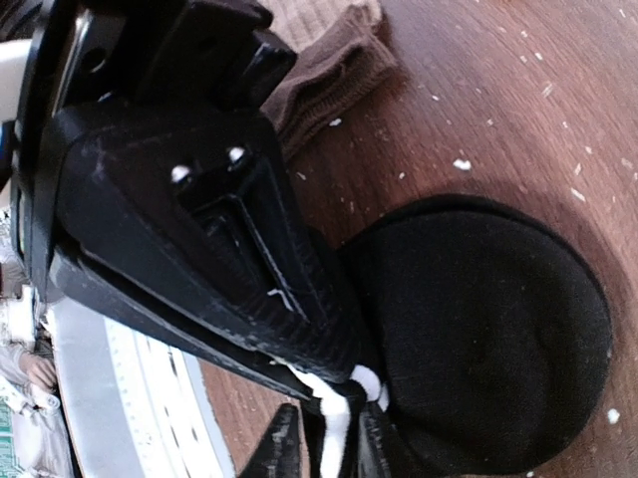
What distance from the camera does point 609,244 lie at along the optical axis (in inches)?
2.51

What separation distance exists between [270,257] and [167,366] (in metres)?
0.14

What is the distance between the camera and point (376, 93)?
10.9cm

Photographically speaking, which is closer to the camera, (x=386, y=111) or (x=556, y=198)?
(x=556, y=198)

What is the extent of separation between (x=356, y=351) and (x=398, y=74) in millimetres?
89

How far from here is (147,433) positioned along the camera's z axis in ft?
0.65

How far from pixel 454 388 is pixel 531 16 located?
114 mm

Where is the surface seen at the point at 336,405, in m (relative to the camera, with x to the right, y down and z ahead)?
(0.003, 0.045, 0.082)

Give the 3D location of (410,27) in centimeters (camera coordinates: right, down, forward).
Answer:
(3.0, -7.4, 10.1)

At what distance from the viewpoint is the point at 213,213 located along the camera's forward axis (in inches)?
3.79

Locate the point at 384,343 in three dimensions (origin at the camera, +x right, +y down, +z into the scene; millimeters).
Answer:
(18, 32, 96)

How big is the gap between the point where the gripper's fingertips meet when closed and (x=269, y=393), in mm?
45

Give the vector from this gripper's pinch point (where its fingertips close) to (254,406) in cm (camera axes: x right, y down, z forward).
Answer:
(-3.2, 2.0, 4.2)

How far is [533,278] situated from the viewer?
0.07 metres

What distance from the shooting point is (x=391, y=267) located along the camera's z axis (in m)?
0.10

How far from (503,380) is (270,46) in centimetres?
10.5

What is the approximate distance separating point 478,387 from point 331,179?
0.269 feet

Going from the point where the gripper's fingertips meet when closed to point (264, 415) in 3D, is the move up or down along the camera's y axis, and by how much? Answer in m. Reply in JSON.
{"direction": "down", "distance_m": 0.022}

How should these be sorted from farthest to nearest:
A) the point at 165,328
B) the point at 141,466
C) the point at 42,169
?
the point at 141,466 > the point at 165,328 > the point at 42,169

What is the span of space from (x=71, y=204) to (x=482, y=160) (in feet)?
0.33

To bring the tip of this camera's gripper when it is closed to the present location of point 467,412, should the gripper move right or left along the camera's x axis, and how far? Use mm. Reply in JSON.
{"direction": "right", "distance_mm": 38}

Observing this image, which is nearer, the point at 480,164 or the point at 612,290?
the point at 612,290

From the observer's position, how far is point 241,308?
0.07 m

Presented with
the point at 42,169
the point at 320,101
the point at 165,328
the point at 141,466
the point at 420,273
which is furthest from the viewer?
the point at 141,466

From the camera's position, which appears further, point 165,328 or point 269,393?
point 269,393

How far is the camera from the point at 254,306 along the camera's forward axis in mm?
68

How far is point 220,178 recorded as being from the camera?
8.0 cm
